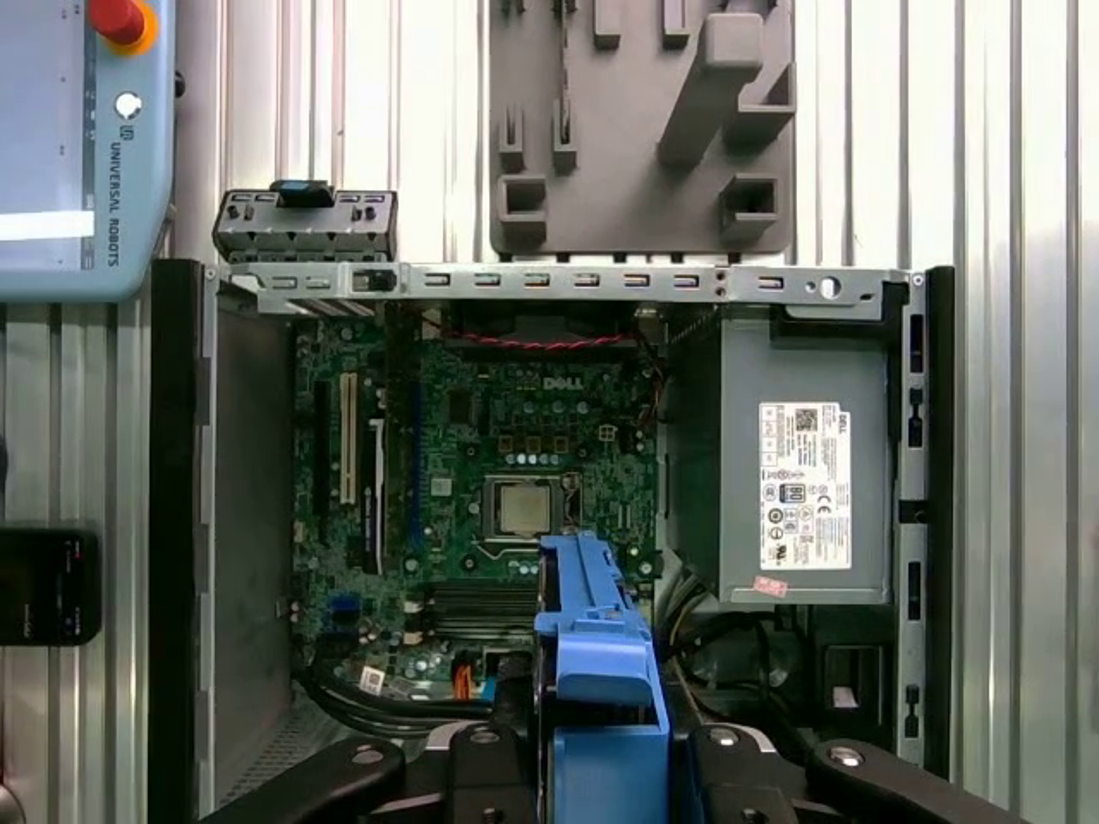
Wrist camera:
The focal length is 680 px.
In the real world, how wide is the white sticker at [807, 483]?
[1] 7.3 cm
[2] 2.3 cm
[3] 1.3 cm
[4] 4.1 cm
[4]
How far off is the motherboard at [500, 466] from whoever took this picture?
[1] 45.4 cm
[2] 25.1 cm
[1]
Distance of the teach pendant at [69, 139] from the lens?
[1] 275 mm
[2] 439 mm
[2]
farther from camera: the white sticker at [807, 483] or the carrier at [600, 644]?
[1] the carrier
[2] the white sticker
[2]
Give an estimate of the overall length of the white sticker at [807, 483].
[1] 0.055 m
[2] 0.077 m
[2]
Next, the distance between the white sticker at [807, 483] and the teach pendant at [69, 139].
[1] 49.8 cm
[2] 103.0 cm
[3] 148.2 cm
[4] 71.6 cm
[1]
